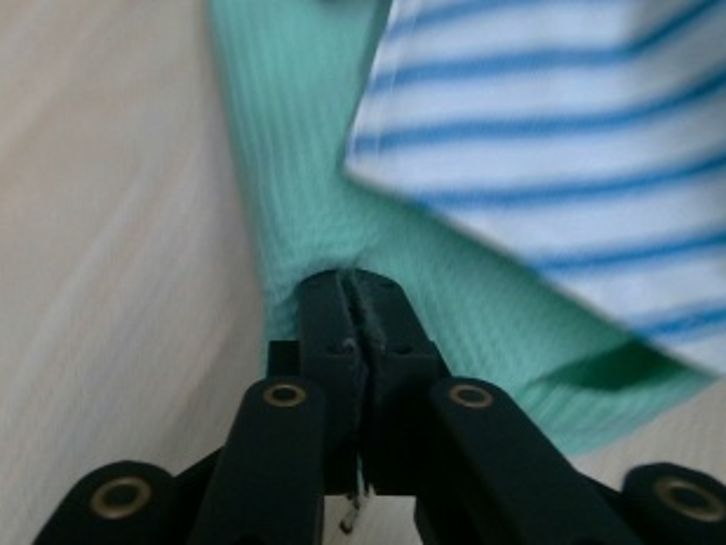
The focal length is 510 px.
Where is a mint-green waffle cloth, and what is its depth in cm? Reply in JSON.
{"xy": [588, 381], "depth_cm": 9.6}
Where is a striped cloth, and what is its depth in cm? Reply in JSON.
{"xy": [579, 123], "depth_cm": 11.3}
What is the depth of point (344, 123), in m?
0.102
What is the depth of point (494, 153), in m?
0.105
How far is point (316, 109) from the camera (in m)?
0.103
